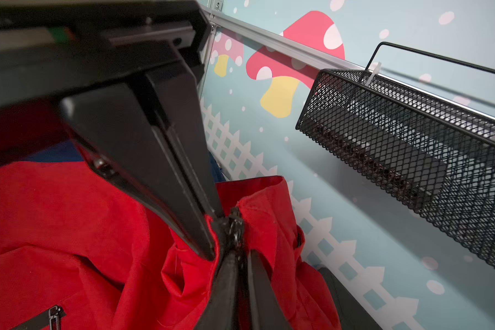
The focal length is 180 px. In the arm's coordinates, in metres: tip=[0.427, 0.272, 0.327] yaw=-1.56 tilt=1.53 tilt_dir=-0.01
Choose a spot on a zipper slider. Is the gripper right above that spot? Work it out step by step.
Zipper slider: at (55, 310)
Spot straight below the gripper: (244, 265)
Offset right in the image ≈ -0.157 m
Offset up in the image ≈ 0.059 m, after correcting for the viewing angle (in raw pixels, the point is below the landing spot)
Image right, in the arm's axes = (cos(yaw), sin(yaw)) = (cos(-1.56), sin(-1.56)) = (0.011, -1.000)
Image up, in the arm's axes = (-sin(yaw), cos(yaw)) = (1.000, 0.011)
Move = offset right · image right + offset up · image up = -0.157 · (0.011, -1.000) + 0.059 · (1.000, 0.011) = (0.057, 0.158) m
New position = tip + move = (0.427, 0.272) + (0.057, 0.158) = (0.484, 0.430) m
Length of the move = √(0.057² + 0.158²) = 0.168 m
Lined up (within 0.02 m)? 0.168 ≥ 0.02, so no
